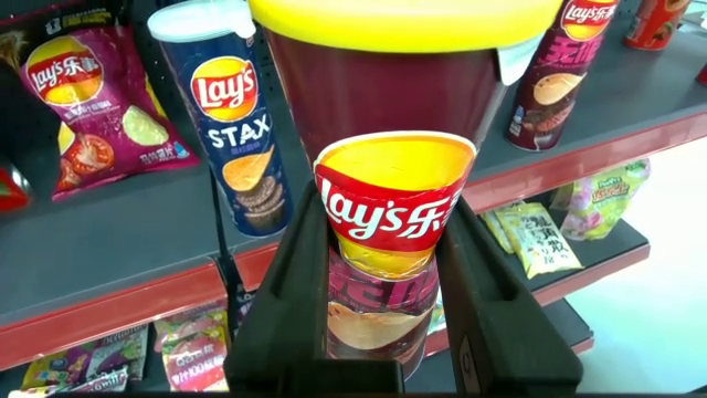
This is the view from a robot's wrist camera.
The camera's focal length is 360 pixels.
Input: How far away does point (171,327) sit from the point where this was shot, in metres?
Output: 0.715 metres
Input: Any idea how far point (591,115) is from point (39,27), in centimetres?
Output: 68.6 centimetres
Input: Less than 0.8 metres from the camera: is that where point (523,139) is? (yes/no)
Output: yes
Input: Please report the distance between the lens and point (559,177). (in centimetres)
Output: 44.6 centimetres
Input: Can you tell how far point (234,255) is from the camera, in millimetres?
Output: 354 millimetres
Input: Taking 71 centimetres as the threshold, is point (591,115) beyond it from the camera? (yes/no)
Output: no
